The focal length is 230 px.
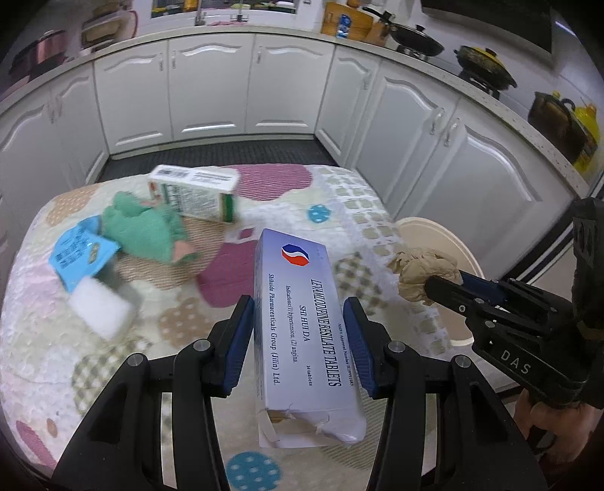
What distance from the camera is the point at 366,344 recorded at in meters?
0.080

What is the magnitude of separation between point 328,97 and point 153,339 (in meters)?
1.465

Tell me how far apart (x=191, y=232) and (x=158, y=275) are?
62 mm

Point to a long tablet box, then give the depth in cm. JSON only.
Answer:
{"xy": [302, 332], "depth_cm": 9.7}

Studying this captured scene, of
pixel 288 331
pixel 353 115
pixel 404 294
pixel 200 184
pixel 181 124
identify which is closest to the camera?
pixel 288 331

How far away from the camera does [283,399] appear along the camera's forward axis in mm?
70

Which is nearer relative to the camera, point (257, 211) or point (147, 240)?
point (147, 240)

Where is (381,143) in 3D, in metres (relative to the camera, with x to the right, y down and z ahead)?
(0.356, -0.445, 0.890)

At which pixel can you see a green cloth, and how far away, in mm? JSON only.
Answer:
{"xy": [147, 230], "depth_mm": 179}

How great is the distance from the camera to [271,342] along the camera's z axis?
3.49 inches

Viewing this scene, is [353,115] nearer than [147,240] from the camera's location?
No

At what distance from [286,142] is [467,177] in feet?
3.828

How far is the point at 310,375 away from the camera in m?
0.081

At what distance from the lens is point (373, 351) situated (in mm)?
76

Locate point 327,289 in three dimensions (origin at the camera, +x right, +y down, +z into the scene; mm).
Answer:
(15, 23, 125)

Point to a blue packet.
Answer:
[77,252]

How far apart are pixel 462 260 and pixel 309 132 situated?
1.342 metres

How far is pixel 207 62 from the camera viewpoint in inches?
34.21

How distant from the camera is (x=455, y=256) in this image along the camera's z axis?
1.425 feet

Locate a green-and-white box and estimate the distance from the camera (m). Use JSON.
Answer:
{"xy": [196, 192], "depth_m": 0.218}

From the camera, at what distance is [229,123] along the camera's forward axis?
1.233m
